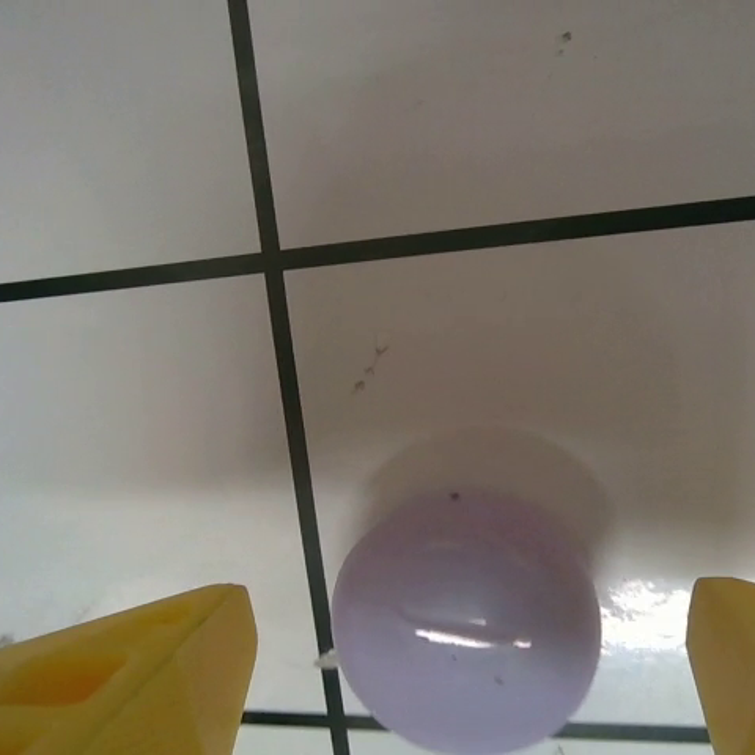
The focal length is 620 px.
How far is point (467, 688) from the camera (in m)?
0.11
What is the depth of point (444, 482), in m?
0.12
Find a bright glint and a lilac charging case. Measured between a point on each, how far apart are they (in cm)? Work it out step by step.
Bright glint: at (653, 595), depth ≈ 11.9 cm
Lilac charging case: at (467, 617), depth ≈ 10.7 cm
Difference across the image ≈ 3.6 cm
Depth difference = 11.9 − 10.7 = 1.2 cm
Distance = √(difference across the image² + depth difference²) = √(3.6² + 1.2²) = 3.8 cm
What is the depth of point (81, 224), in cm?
12.7
